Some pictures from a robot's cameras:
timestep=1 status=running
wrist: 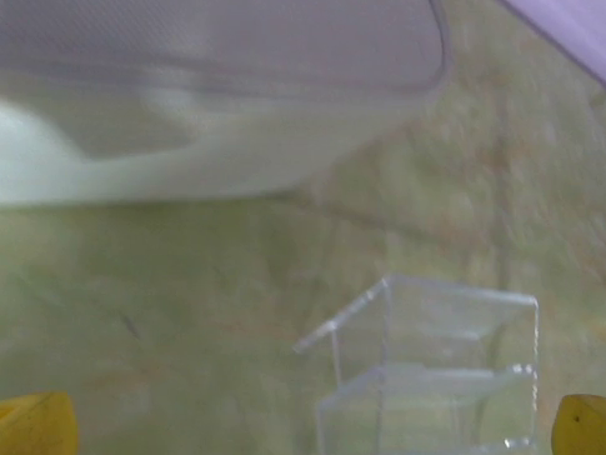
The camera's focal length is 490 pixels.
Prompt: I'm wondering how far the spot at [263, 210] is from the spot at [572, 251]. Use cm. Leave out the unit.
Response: 29.8

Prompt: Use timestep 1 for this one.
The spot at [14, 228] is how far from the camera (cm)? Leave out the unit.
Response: 17.8

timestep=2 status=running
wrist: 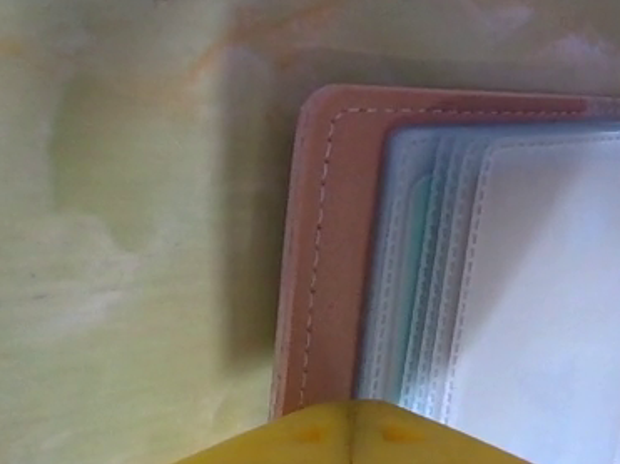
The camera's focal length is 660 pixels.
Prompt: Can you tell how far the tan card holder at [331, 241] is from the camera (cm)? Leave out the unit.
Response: 8.7

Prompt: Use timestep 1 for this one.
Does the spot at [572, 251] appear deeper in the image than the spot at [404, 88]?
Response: yes

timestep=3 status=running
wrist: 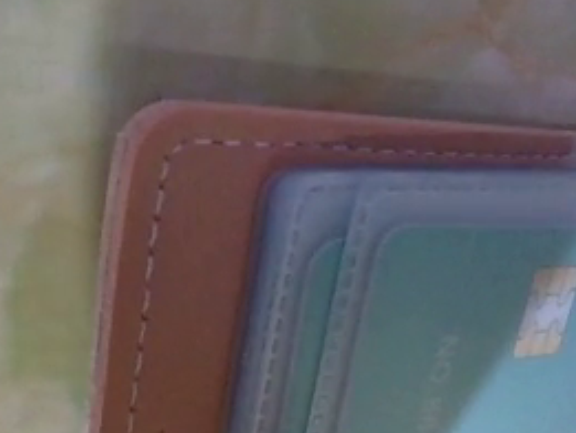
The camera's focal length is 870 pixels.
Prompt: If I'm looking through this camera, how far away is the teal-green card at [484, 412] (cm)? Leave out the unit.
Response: 9.8

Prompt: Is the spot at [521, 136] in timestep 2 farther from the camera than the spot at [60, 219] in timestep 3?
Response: yes

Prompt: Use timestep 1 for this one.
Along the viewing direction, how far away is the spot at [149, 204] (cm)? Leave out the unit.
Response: 21.0

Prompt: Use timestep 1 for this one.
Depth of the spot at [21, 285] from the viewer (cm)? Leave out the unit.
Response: 17.5

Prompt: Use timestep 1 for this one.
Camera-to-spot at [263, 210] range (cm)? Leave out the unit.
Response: 24.2

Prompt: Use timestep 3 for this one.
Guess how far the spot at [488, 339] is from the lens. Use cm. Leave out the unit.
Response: 9.5

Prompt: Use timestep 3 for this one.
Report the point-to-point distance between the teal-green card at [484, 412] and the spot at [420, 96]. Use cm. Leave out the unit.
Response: 3.6

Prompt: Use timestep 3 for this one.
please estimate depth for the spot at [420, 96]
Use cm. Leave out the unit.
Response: 9.4

